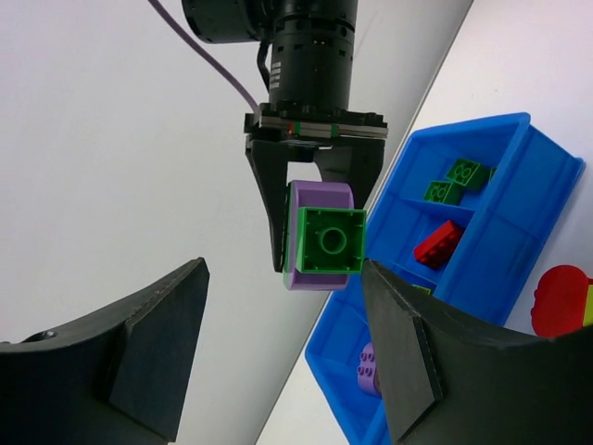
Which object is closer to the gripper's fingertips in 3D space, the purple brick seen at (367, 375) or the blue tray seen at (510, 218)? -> the blue tray
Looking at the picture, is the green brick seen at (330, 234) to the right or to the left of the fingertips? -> right
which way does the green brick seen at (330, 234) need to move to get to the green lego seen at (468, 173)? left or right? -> right
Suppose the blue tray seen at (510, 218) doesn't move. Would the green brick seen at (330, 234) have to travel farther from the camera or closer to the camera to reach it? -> farther
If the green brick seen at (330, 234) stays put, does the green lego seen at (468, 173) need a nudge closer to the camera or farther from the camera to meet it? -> closer
